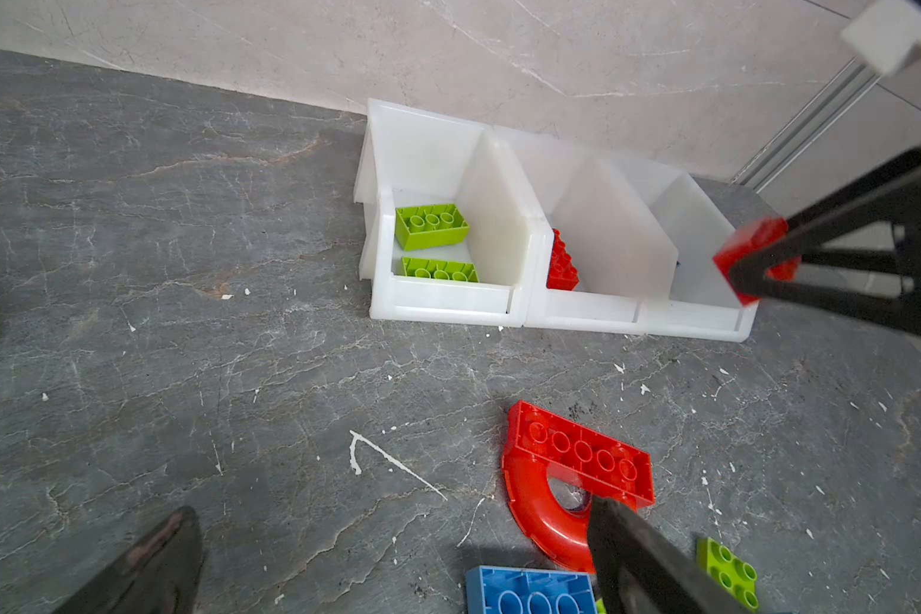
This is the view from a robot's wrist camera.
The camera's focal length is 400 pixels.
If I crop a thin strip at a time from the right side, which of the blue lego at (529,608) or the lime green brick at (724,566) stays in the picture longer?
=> the blue lego
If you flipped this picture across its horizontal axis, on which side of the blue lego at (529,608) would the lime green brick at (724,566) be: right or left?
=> right
